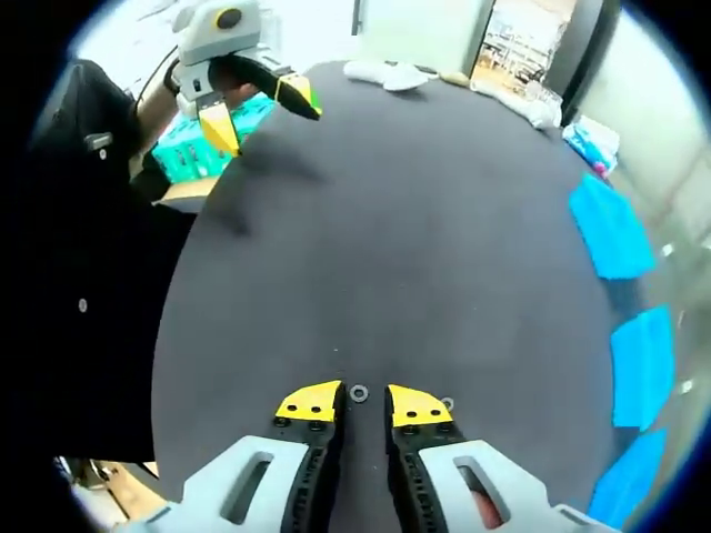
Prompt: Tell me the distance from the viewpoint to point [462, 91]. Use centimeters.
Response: 32.6 centimeters from the camera.

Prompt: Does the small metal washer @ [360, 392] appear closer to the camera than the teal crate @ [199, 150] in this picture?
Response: Yes.

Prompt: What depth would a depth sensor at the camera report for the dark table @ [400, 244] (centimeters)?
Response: About 16.3 centimeters from the camera.

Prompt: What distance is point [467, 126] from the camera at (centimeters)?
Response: Point [467, 126] sits about 25.4 centimeters away.

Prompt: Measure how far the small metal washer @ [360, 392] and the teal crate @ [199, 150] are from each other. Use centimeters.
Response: It's about 148.3 centimeters.

